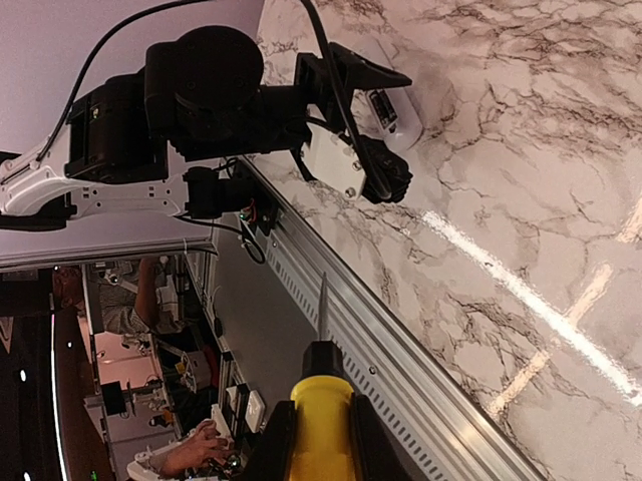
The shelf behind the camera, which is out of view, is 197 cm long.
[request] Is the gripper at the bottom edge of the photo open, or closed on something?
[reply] It is closed on something.
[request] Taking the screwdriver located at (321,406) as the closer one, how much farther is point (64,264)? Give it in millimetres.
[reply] 620 mm
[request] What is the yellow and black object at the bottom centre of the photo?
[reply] It is a screwdriver with its metal tip pointing up the picture.
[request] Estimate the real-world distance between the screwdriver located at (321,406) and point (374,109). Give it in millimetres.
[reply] 326 mm
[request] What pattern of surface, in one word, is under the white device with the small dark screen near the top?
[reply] Marble
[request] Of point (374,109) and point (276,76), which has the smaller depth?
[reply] Point (374,109)
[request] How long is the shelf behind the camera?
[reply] The shelf behind the camera is 197 cm long.
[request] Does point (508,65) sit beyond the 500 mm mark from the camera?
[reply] No
